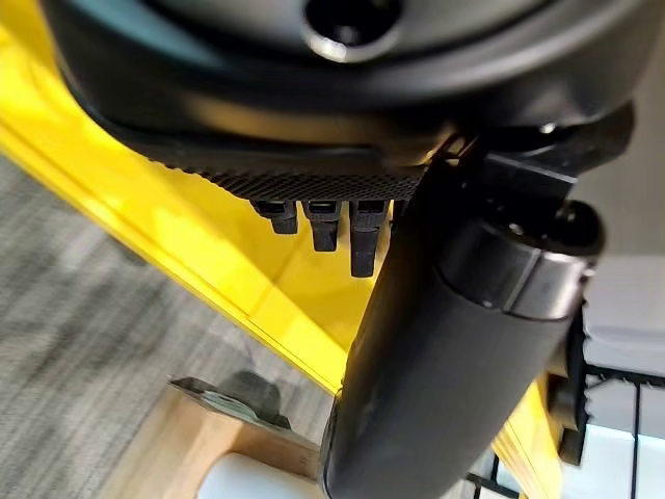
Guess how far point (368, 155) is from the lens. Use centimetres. 6.2 centimetres.
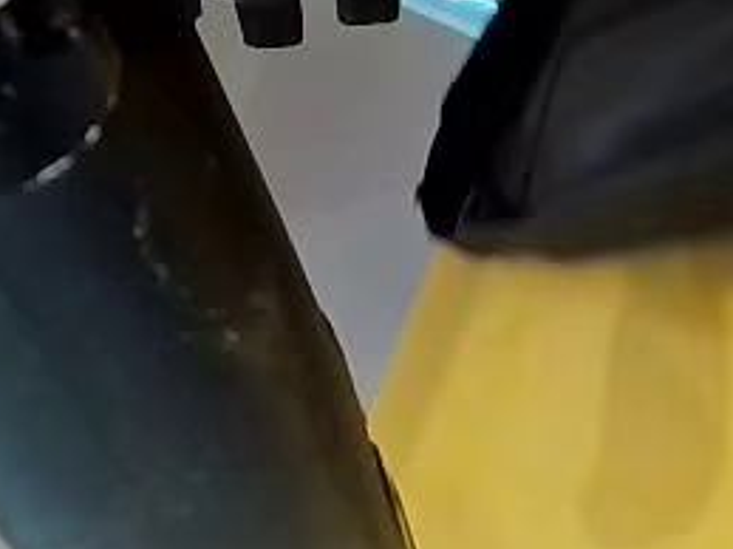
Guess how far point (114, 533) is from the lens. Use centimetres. 6.7 centimetres.
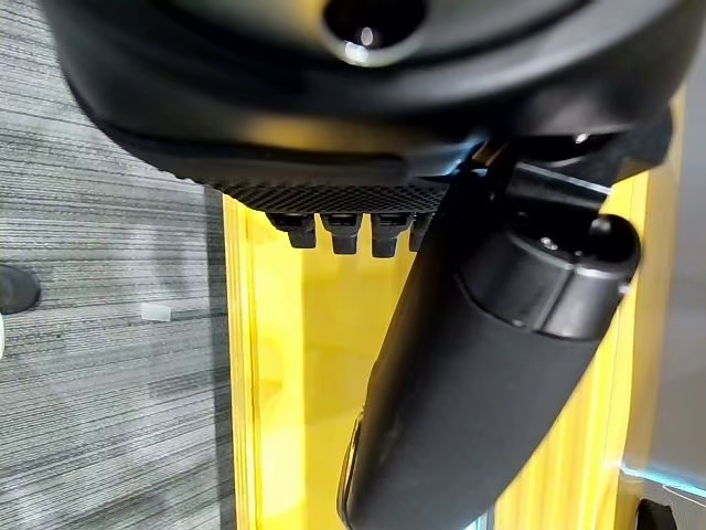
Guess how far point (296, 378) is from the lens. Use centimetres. 51.6 centimetres.
